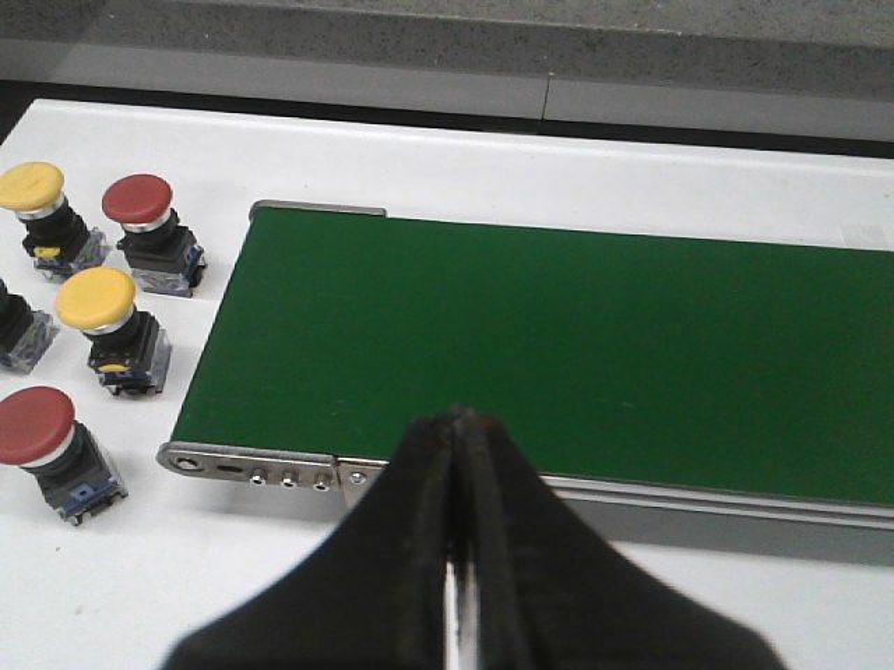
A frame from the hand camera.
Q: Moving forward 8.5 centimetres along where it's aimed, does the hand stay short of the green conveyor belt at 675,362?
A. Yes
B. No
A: A
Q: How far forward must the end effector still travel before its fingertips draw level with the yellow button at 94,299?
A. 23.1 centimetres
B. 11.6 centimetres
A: A
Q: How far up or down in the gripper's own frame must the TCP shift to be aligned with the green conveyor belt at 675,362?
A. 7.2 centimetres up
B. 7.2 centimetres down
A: B
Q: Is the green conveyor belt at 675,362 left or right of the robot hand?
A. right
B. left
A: A
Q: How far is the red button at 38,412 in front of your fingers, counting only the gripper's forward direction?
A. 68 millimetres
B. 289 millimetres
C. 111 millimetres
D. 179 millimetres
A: D
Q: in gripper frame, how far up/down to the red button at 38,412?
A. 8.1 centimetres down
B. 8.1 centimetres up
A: A
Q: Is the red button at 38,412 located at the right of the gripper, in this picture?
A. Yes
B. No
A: B
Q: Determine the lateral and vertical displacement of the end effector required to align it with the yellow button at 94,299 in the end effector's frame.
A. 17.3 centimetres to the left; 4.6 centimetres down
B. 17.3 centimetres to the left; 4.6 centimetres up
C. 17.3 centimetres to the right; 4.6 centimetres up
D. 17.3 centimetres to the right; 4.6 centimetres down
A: A
